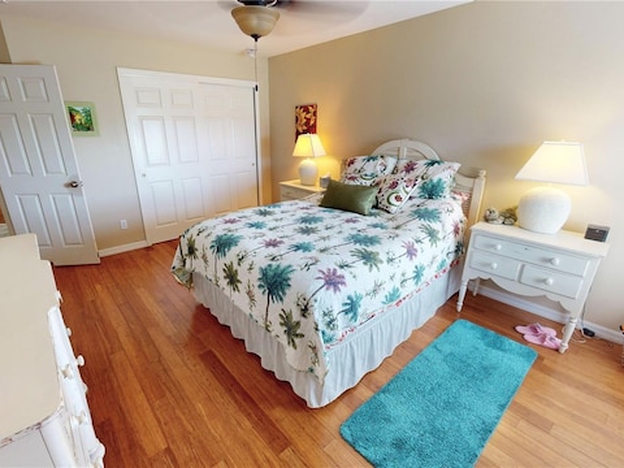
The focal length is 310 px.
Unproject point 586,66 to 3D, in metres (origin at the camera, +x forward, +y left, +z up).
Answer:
(2.13, -1.75, 1.07)

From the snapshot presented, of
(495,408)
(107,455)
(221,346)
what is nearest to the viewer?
(107,455)

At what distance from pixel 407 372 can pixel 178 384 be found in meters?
1.36

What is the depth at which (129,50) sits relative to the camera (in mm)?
3099

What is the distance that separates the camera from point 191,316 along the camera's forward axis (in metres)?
2.40

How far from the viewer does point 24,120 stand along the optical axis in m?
2.65

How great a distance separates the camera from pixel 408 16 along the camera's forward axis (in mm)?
2743

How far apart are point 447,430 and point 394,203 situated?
157cm

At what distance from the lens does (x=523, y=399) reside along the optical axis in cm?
179

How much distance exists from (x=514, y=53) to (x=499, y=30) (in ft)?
0.69

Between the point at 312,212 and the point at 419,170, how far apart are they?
100 centimetres

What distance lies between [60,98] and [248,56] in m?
2.21

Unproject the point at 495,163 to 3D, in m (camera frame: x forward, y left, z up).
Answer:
(2.61, -1.46, 0.57)

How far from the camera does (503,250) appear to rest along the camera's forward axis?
2261 millimetres

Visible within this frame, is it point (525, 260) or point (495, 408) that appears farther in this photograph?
point (525, 260)

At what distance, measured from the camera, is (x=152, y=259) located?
3420mm

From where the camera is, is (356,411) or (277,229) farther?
(277,229)

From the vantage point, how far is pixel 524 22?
7.53 ft

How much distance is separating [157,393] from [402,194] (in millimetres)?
2196

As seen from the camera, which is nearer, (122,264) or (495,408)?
(495,408)

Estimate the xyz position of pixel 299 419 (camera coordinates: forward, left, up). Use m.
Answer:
(1.61, 0.07, -0.95)

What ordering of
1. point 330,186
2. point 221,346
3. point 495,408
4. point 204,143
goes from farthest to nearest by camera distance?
point 204,143
point 330,186
point 221,346
point 495,408

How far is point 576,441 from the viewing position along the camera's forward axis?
62.1 inches
